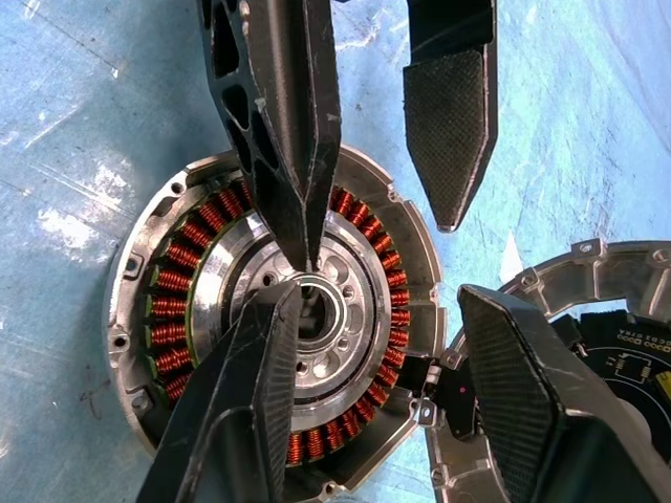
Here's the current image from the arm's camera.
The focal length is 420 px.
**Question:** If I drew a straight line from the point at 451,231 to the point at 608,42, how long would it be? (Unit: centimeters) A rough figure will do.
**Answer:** 32 centimeters

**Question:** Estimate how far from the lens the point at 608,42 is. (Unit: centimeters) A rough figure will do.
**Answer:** That's 33 centimeters.

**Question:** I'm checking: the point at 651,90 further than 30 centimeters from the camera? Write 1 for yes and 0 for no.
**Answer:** 1

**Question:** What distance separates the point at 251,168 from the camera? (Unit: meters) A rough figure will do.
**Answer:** 0.09 meters.

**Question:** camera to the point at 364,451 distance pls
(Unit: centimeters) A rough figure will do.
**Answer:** The depth is 12 centimeters.

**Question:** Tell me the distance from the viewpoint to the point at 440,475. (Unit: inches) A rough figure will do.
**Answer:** That's 5 inches.

